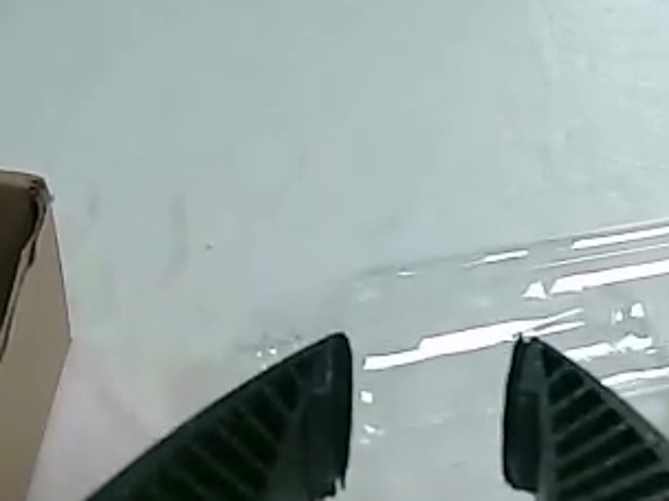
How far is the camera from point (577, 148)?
0.946 ft

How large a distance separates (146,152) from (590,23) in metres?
0.156

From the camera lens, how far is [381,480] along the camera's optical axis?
0.716 ft

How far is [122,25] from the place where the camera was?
12.21 inches

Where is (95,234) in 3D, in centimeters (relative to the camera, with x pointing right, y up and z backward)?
(-6.0, 0.4, -25.6)

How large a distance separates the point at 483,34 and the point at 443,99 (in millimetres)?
37

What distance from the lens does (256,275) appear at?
251 millimetres

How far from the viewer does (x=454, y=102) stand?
0.977 feet

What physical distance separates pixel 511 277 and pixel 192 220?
8.4 centimetres

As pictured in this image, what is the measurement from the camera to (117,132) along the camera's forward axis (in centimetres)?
28.0

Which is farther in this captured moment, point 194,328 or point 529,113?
point 529,113

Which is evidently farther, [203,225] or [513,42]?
[513,42]

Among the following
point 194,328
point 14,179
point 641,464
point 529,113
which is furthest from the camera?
point 529,113

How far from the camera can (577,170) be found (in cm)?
28.3

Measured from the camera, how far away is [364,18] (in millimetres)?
321

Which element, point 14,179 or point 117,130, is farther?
point 117,130

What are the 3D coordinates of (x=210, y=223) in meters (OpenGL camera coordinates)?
(-0.032, 0.007, -0.261)

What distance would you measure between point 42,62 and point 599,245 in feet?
0.551

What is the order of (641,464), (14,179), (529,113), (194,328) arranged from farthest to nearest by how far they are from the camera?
(529,113)
(194,328)
(14,179)
(641,464)

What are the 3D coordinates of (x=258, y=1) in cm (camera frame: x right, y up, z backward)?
(-2.4, 8.0, -32.3)

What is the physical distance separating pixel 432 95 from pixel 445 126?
1.4 centimetres

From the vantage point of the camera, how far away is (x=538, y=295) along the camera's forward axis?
0.252 metres

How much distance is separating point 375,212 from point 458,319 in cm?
4.0
